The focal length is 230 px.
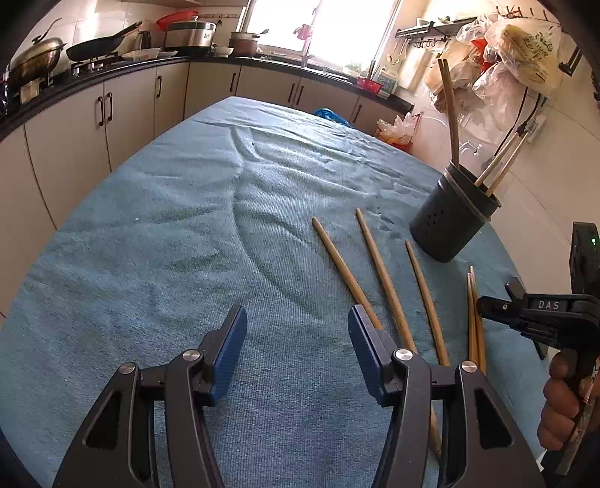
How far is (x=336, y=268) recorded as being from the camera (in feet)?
0.605

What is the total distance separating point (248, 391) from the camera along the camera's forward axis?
10.4 cm

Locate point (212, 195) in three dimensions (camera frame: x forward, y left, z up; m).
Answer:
(0.196, 0.078, 0.050)

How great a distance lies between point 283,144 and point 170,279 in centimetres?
25.9

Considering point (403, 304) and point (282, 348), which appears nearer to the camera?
point (282, 348)

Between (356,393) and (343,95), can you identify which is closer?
(356,393)

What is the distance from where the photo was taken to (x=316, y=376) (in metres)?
0.121

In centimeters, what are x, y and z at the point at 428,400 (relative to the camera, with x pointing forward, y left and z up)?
(5.2, -4.0, -4.6)

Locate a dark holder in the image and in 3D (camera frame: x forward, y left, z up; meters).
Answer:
(450, 225), at (0.212, -0.166, 0.028)

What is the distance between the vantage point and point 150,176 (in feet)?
0.617

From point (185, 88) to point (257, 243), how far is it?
61.04 inches

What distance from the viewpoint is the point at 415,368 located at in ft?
0.219

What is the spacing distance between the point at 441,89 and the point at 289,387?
122.1 cm

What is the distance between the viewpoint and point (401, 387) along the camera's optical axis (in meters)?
0.064

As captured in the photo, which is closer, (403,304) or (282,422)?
(282,422)

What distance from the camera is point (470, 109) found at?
2.067 feet

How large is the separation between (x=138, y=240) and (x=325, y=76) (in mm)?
1411

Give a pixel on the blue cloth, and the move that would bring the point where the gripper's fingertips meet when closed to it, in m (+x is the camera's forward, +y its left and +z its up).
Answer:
(149, 225), offset (0.022, 0.116, 0.054)

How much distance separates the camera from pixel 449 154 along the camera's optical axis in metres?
0.791
